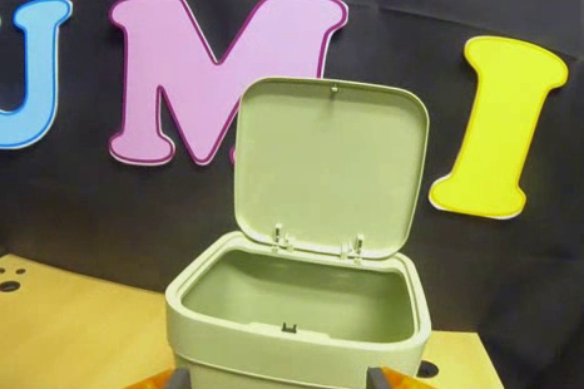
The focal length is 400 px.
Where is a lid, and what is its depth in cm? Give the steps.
Pixel: (326, 132)
Edge pixels: (235, 155), (421, 177)
Size in pixels = √((421 − 235)² + (177 − 155)²) = 187 px
Physical size ≈ 18.6 cm
Distance from the camera = focal length × physical size / size in pixels = 400 × 18.6 / 187 = 39.8 cm
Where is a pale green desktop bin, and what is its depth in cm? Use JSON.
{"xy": [298, 310], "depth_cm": 46.6}
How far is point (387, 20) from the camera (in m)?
0.457
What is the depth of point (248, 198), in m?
0.422
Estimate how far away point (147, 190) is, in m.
0.624
